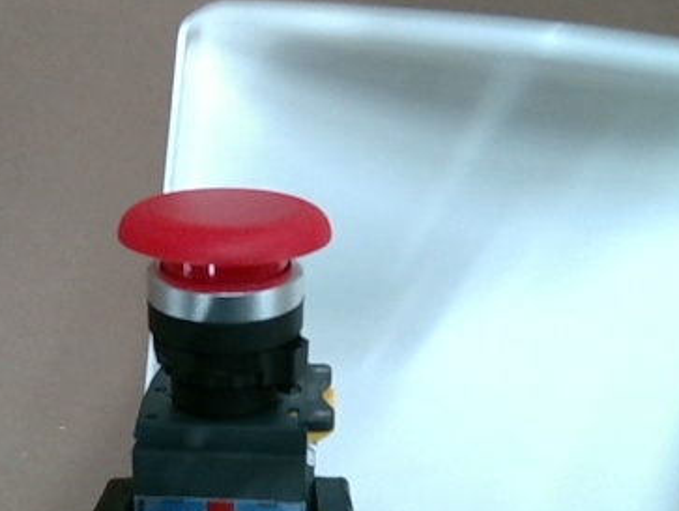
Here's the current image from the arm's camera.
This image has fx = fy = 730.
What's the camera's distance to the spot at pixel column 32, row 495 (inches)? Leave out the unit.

14.3

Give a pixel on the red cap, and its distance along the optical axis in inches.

column 225, row 229, 5.0 inches

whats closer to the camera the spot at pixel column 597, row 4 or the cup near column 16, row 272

Cup not visible

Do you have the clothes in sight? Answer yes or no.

No

